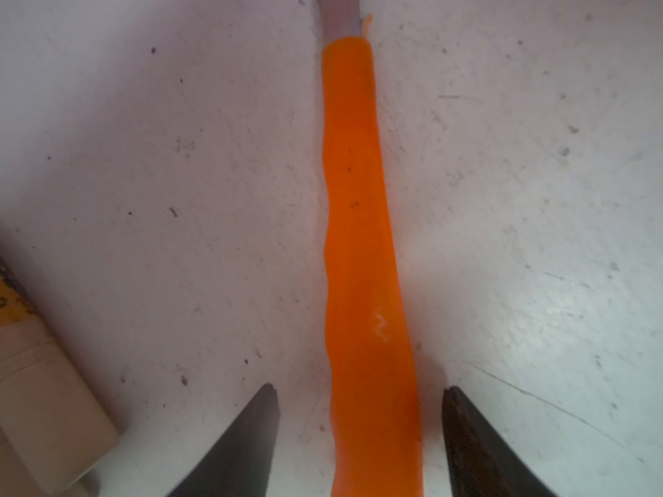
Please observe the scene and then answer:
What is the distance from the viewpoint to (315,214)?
99 mm

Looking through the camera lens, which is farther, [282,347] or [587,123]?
[282,347]

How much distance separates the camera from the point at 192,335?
0.388ft

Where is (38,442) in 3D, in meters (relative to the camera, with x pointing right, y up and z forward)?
(-0.107, -0.067, 0.114)

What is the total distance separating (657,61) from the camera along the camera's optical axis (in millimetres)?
67

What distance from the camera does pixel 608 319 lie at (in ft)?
0.254

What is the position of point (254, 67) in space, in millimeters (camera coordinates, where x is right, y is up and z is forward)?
(-26, 58, 98)

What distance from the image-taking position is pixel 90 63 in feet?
0.374

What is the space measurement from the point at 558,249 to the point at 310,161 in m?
0.083

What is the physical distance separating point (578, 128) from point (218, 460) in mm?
125

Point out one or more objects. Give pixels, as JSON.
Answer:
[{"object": "orange-handled sickle", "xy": [360, 216]}]

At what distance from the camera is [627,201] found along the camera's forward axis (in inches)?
2.86

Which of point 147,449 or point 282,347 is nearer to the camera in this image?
point 282,347

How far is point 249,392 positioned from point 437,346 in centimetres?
7.6

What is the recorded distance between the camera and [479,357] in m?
0.090

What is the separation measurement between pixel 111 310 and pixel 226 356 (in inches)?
2.15

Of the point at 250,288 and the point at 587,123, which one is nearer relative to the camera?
the point at 587,123

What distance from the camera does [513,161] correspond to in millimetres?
79
